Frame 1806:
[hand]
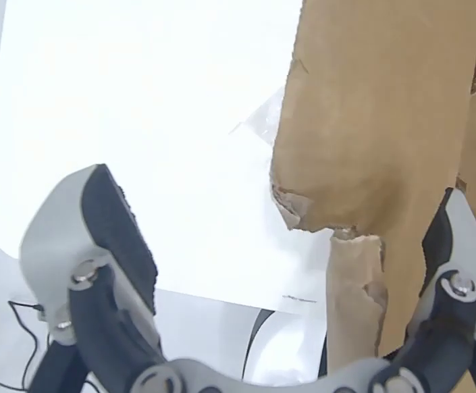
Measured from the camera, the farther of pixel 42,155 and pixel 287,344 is pixel 287,344.
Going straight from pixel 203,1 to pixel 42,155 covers twenty-four centimetres.
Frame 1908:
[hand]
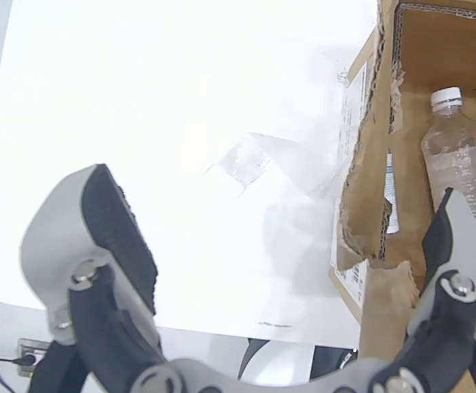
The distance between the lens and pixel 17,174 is forty centimetres.
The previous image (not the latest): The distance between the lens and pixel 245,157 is thirty-three centimetres.
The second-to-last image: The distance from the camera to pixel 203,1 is thirty-one centimetres.
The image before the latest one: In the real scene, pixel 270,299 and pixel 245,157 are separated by fifteen centimetres, point to point.
